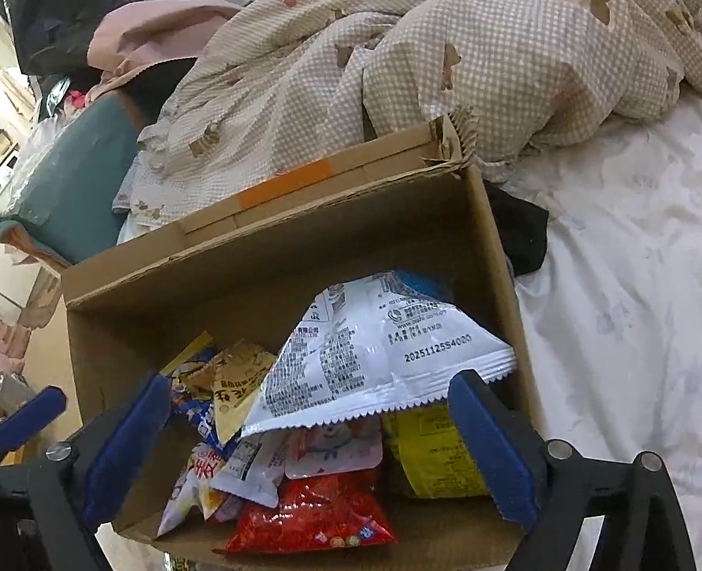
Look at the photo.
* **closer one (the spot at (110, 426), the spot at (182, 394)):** the spot at (110, 426)
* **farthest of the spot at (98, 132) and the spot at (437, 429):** the spot at (98, 132)
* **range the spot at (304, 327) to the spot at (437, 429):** 0.087 m
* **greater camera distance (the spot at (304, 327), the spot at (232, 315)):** the spot at (232, 315)
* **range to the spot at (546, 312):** 0.252 m
